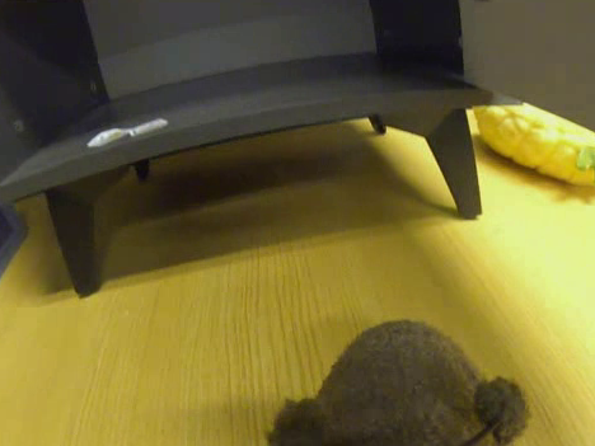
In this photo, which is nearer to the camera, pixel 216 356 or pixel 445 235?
pixel 216 356

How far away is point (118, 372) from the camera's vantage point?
23.2 cm

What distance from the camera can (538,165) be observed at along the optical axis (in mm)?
358

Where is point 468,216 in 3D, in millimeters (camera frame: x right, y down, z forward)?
(140, -10, 324)

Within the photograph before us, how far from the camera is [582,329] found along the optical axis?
20.3cm

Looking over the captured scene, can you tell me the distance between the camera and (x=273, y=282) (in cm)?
28.9

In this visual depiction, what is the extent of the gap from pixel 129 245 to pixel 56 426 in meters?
0.210

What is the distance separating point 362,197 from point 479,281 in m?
0.154

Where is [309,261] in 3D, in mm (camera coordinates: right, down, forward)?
(9, 32, 305)

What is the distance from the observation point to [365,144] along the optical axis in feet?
1.629

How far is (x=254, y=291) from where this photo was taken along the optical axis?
28.3cm

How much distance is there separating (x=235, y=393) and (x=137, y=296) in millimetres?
135

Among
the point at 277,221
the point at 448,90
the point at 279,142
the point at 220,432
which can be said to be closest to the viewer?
the point at 220,432

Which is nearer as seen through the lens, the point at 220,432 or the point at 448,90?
the point at 220,432

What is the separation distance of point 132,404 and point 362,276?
0.178 metres

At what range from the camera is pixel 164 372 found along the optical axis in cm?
22.7

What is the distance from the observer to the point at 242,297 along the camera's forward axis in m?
0.279
